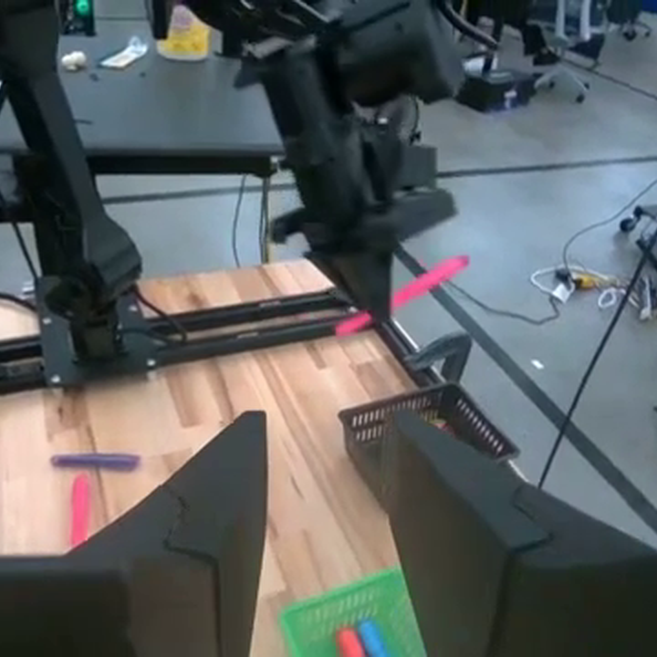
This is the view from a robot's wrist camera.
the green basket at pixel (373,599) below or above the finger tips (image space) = below
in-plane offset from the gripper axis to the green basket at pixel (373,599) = right by 72 mm / down by 319 mm
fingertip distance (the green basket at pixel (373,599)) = 431 mm
